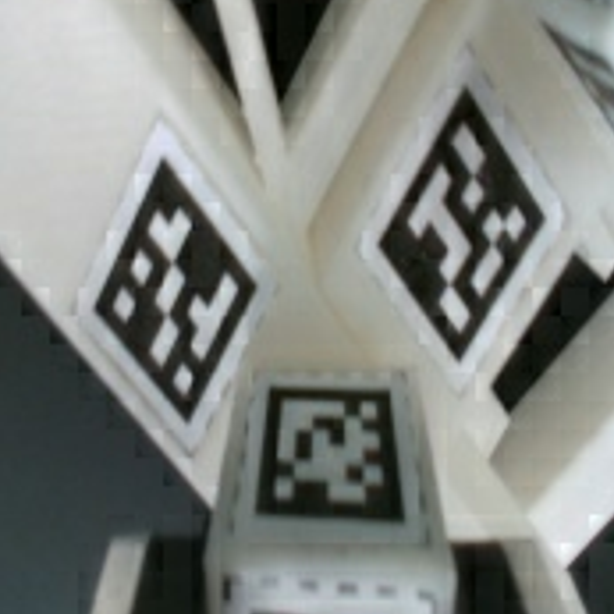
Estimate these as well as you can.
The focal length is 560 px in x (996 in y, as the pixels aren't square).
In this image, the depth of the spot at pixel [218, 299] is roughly 9 cm.
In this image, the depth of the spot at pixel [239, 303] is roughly 9 cm.
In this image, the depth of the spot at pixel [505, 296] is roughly 9 cm.
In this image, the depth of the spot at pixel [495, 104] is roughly 9 cm.
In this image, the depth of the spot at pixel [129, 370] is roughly 9 cm.
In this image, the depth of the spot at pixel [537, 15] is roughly 8 cm.
